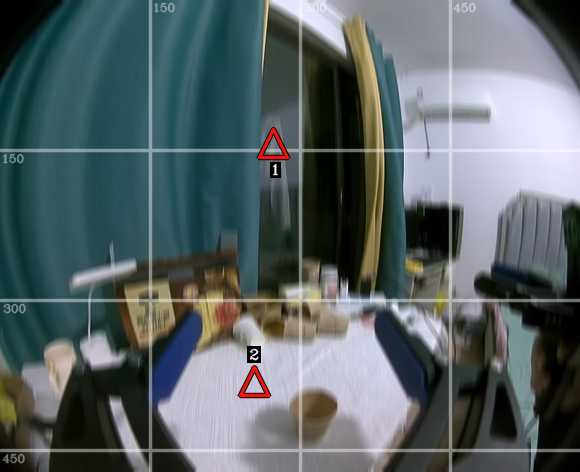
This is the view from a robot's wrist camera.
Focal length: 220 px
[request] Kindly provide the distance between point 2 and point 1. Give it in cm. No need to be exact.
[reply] 123 cm
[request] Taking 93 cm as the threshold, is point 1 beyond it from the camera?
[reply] yes
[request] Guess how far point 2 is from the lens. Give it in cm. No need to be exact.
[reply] 44 cm
